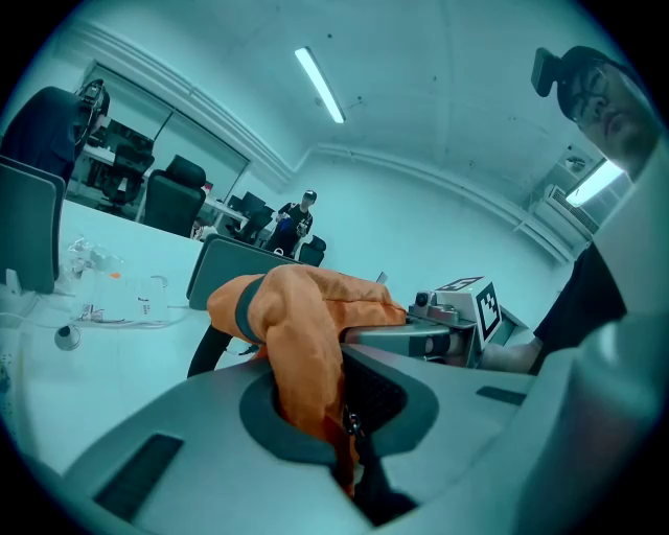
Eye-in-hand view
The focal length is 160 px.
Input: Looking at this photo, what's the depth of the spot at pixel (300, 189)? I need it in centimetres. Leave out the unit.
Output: 315.0
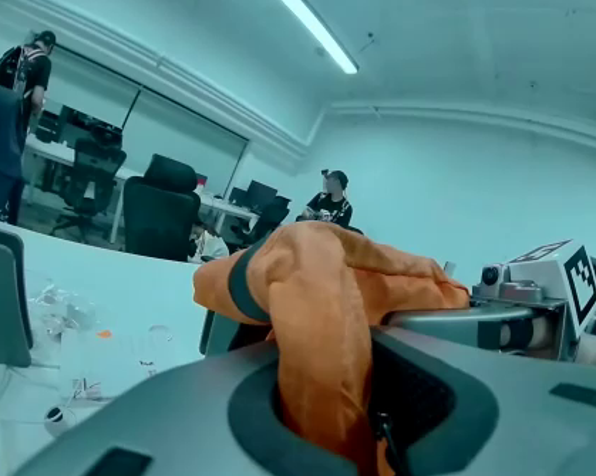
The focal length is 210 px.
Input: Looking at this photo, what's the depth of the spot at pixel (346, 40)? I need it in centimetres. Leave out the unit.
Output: 206.5
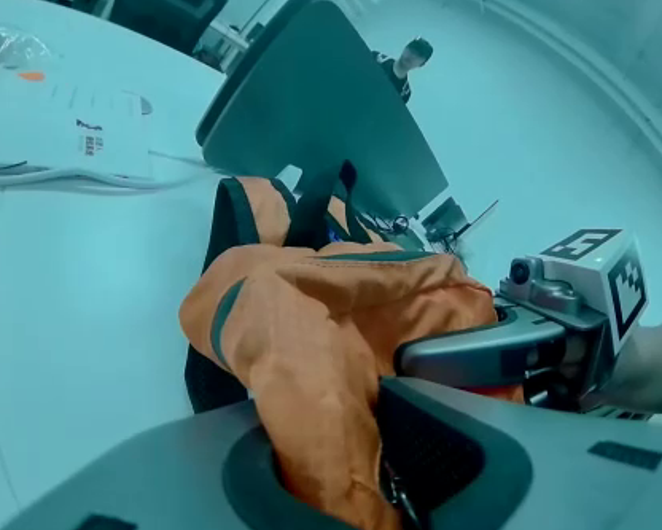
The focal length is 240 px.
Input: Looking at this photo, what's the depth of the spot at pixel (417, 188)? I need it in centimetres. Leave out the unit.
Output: 69.5
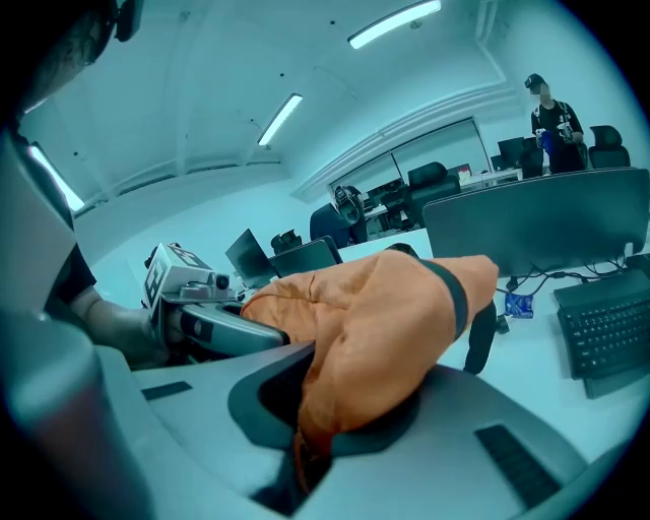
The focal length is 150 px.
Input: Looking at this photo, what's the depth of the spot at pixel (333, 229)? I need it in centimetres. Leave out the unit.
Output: 138.2
